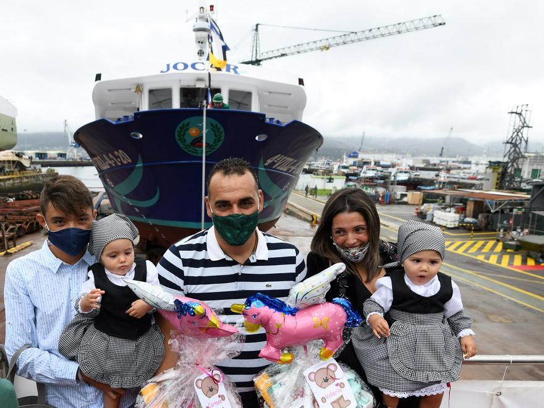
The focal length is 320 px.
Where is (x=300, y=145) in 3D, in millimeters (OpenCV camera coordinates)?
(621, -1290, 6996)

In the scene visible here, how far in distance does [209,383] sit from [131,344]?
46 centimetres

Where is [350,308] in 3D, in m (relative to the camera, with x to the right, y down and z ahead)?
(0.36, 0.48, 1.46)

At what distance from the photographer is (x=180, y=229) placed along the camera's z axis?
259 inches

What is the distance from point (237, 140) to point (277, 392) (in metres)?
4.80

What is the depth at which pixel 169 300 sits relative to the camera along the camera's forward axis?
1.36 metres

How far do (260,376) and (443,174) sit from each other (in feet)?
208

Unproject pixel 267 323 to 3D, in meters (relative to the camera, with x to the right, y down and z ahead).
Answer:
(-0.02, 0.50, 1.32)

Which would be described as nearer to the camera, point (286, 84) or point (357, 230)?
point (357, 230)

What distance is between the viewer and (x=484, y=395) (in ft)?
7.54

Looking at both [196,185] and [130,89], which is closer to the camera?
[196,185]

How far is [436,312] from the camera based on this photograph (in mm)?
1733

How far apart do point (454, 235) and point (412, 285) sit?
49.7ft

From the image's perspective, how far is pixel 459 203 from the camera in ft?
65.5

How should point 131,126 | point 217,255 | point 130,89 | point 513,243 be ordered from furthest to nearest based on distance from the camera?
point 513,243, point 130,89, point 131,126, point 217,255

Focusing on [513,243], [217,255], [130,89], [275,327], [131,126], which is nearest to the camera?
[275,327]

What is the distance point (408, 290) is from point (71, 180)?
1.87m

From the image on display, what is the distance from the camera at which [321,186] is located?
35469 mm

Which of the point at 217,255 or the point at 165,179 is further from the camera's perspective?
the point at 165,179

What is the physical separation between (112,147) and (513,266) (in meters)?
11.9

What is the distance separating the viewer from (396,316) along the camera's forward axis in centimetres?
174

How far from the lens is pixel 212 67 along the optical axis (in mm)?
6660

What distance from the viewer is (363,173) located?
5431 cm
